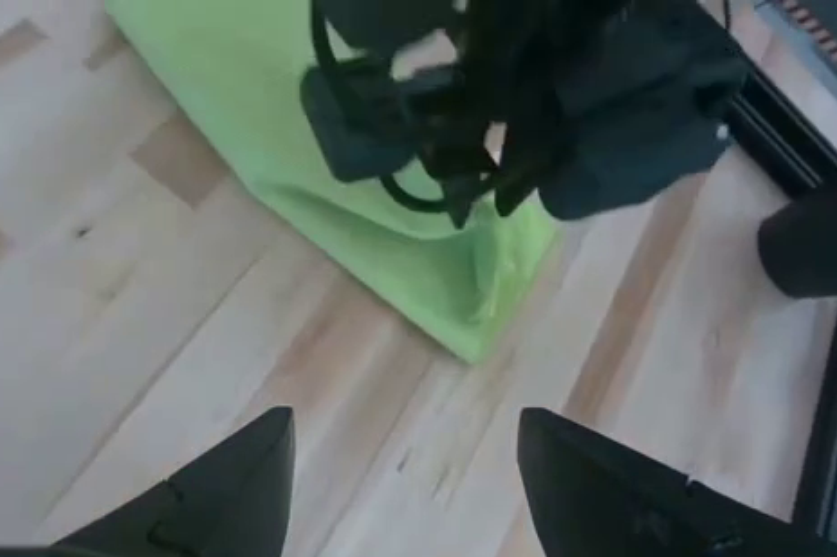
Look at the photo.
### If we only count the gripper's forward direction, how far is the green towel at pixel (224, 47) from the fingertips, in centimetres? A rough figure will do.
about 30 centimetres

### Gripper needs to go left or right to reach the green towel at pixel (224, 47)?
left

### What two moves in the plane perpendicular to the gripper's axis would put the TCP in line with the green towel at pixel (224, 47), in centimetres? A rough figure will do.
9 centimetres left / 9 centimetres up

